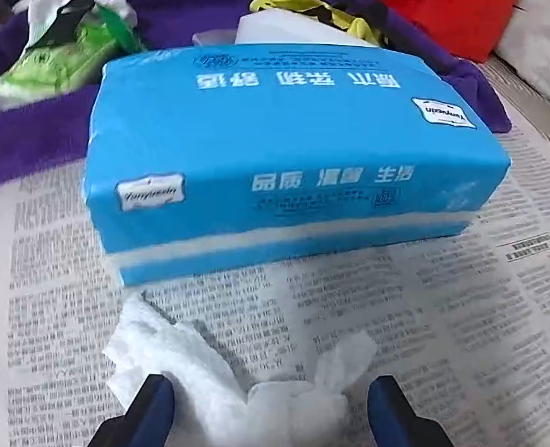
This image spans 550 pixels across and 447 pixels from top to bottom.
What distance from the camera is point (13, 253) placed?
0.147 metres

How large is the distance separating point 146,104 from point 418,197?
10.3 centimetres

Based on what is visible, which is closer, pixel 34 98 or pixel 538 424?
pixel 538 424

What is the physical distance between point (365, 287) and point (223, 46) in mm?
117

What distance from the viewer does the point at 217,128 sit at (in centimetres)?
11.7

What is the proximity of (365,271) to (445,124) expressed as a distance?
0.225 feet

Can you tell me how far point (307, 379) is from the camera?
0.125 meters

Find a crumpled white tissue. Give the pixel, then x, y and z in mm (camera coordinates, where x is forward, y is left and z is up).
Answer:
(252, 401), at (103, 6, -51)

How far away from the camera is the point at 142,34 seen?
28.2 centimetres

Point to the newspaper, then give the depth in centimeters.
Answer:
(467, 325), 14.5 centimeters

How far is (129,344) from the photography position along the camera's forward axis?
0.396 ft

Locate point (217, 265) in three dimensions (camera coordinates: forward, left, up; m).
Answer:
(0.146, 0.022, -0.016)

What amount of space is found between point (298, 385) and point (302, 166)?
0.066 meters

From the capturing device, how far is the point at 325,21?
276 millimetres

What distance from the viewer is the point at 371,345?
13.0 cm

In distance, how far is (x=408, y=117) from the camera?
13.3 centimetres

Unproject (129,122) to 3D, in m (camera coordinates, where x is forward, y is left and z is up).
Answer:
(0.116, 0.046, 0.034)

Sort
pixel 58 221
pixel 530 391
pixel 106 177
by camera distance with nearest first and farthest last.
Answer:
pixel 106 177
pixel 530 391
pixel 58 221

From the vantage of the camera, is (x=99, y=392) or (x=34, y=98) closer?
(x=99, y=392)

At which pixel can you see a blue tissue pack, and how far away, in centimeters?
(277, 160), 11.3 centimeters
